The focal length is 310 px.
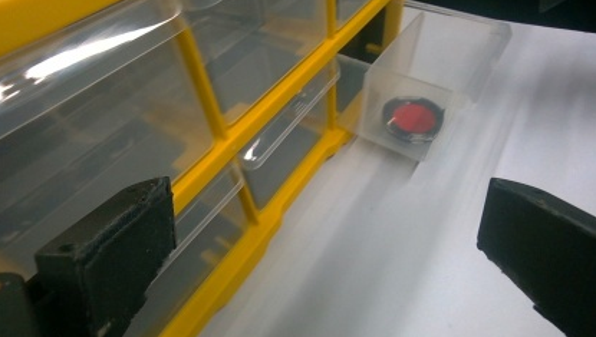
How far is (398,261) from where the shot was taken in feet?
0.810

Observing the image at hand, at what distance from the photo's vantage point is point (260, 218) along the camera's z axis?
25.2 centimetres

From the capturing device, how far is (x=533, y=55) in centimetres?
40.1

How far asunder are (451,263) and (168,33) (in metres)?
0.245

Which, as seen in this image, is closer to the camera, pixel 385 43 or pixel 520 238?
pixel 520 238

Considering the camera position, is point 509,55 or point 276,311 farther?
point 509,55

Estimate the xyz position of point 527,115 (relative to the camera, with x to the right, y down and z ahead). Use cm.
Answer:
(24.9, -5.8, 33.4)

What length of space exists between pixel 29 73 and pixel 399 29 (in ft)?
1.054

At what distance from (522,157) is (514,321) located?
6.37 inches

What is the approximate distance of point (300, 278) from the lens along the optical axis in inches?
9.65

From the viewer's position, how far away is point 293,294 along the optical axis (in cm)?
23.8

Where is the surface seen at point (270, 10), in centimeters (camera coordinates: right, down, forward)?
(-1.5, -8.7, 17.2)

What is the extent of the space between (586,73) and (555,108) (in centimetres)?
8.3

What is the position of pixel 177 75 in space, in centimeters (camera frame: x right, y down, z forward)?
(-5.3, -4.1, 13.8)

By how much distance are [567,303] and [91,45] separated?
0.147 m

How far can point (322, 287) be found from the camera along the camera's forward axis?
0.240 metres

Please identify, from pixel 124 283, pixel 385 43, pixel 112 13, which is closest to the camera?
pixel 124 283

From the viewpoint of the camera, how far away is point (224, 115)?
0.564 feet

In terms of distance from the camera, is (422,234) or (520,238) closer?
(520,238)

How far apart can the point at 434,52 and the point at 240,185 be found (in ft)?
0.821

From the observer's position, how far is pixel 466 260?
0.796 feet

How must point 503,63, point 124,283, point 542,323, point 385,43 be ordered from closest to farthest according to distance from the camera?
1. point 124,283
2. point 542,323
3. point 385,43
4. point 503,63

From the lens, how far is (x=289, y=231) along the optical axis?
0.271 metres
